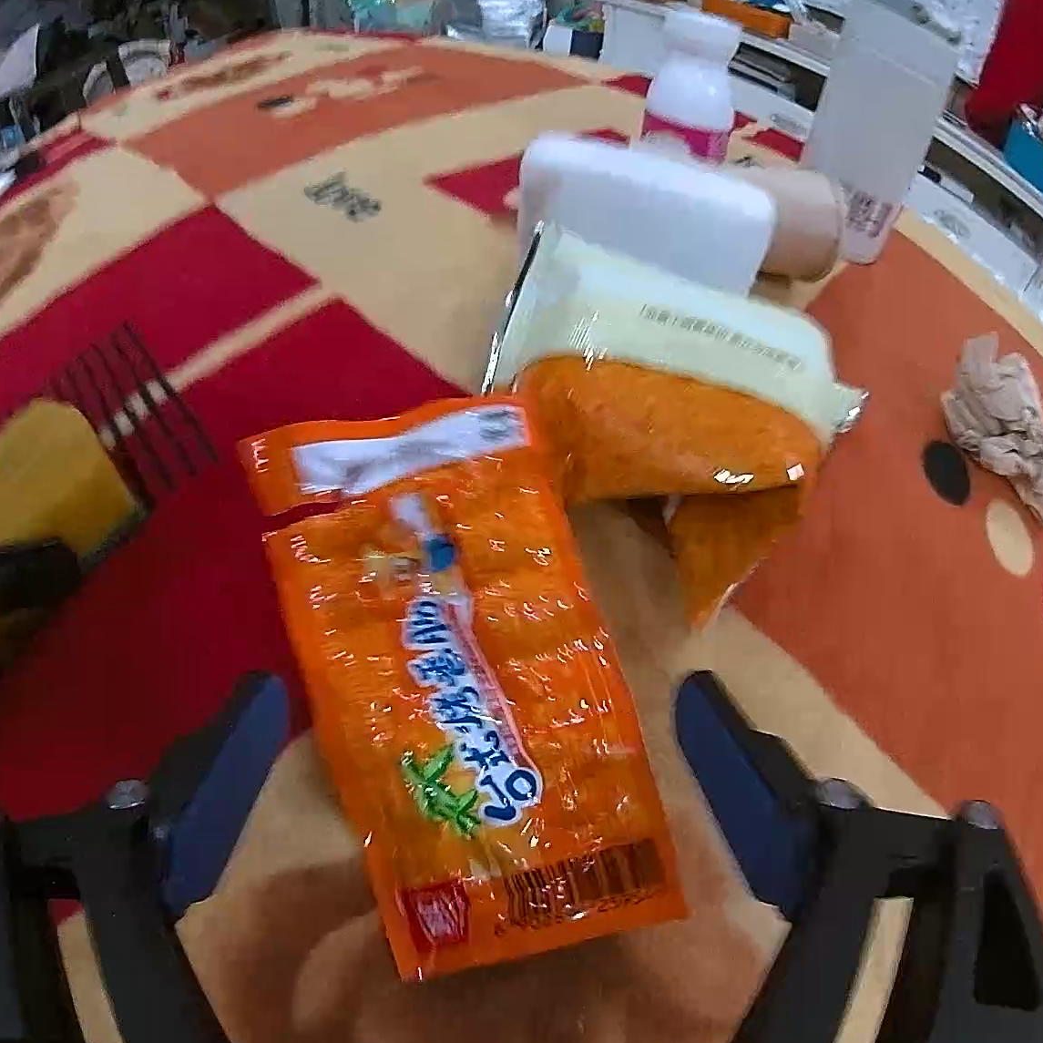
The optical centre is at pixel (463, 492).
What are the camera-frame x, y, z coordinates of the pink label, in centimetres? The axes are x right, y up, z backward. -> [11.5, 20.5, -22.5]
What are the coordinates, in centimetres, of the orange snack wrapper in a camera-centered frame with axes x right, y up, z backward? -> [-0.1, -2.7, -11.2]
